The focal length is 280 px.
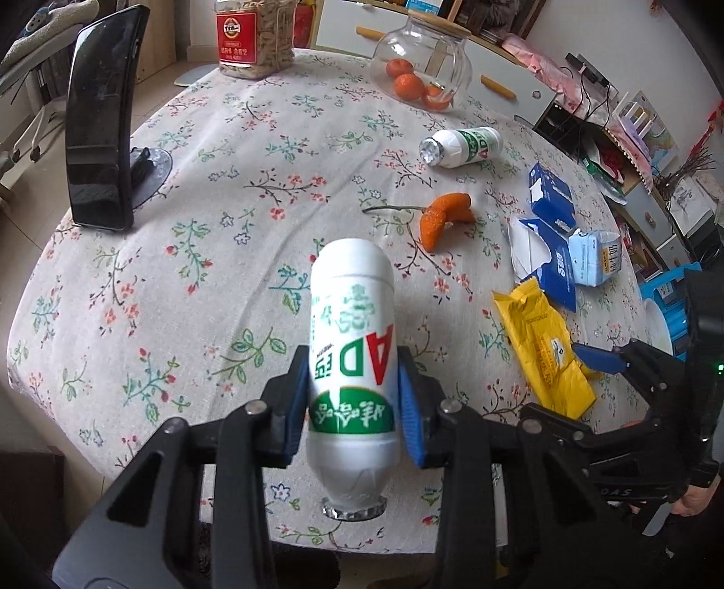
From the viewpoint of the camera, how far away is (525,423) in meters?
0.065

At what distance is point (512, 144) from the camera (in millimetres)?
330

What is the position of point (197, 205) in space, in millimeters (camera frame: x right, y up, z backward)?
(-108, 56, -168)

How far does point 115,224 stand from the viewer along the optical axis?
0.471ft

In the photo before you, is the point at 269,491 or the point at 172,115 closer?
the point at 269,491

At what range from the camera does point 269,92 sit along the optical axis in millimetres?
254

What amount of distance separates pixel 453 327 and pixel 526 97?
88.4 cm

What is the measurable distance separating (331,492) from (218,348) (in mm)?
90

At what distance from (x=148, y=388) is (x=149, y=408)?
0.036 feet

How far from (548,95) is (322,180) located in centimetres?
88.4

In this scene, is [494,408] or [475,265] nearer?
[494,408]

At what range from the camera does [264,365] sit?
132 mm

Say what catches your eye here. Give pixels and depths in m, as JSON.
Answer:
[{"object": "white AD drink bottle", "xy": [351, 358], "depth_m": 0.093}, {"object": "round table", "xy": [190, 236], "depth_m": 0.156}]

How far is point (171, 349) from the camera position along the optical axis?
0.403ft

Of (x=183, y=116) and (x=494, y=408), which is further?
(x=183, y=116)

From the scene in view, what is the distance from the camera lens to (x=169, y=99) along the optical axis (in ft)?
2.362

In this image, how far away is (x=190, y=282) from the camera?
0.467 feet

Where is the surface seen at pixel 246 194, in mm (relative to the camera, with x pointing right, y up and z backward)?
(-74, 64, -179)
